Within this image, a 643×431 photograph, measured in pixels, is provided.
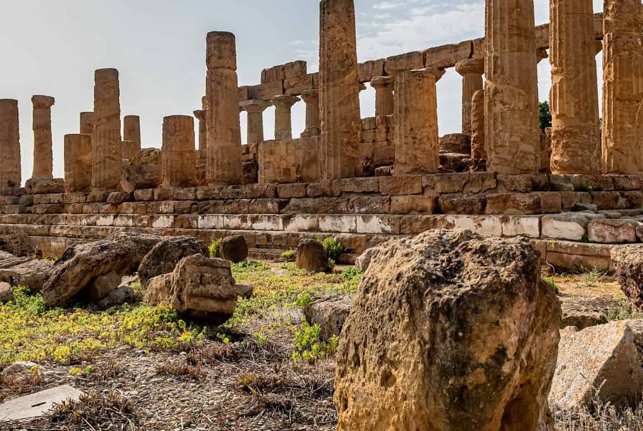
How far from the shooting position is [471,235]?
248cm

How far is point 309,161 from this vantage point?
1677 cm

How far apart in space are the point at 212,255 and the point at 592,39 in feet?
28.3

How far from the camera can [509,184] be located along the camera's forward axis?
10.7 m

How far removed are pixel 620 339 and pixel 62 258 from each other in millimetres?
7053

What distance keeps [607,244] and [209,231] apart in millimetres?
9196

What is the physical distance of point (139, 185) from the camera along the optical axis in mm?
19473

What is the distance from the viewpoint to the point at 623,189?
38.4 ft

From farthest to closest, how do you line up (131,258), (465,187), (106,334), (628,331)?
(465,187)
(131,258)
(106,334)
(628,331)

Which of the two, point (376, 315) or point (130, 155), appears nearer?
point (376, 315)

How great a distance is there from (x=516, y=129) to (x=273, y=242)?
17.7ft

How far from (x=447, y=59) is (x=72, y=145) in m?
12.6

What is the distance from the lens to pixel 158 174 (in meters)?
20.5

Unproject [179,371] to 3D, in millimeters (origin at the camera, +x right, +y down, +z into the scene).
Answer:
(-1031, 1127, 4810)

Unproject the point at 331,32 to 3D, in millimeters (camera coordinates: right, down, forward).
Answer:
(221, -4005, 13998)

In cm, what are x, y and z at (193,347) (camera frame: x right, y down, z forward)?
(-106, 109, 549)

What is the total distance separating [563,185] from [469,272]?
9226mm

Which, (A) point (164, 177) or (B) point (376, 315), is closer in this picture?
(B) point (376, 315)

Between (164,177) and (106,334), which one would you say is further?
(164,177)

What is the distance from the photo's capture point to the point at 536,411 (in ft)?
7.72

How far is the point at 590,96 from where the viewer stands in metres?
12.4

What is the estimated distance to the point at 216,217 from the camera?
1552 centimetres

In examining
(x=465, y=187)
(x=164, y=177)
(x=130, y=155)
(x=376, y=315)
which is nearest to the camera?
(x=376, y=315)
